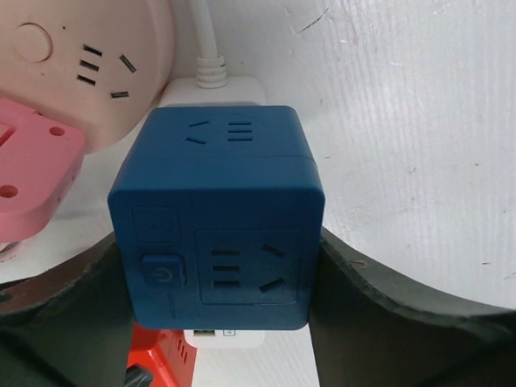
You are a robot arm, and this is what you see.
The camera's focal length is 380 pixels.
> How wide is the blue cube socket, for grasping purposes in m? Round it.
0.06 metres
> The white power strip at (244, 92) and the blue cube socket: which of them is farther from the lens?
The white power strip
